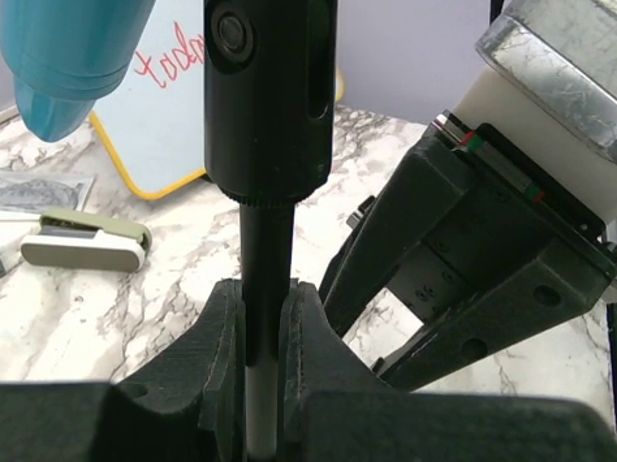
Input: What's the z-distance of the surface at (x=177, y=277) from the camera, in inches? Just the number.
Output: 17.5
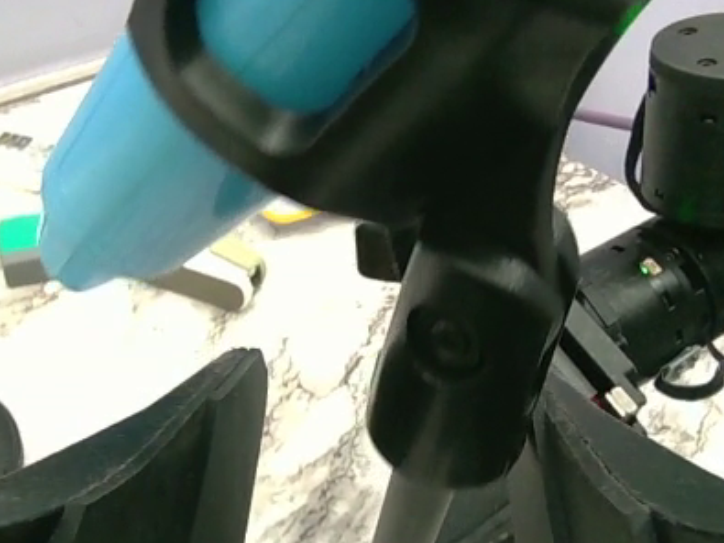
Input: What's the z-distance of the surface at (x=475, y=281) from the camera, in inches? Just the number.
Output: 3.6
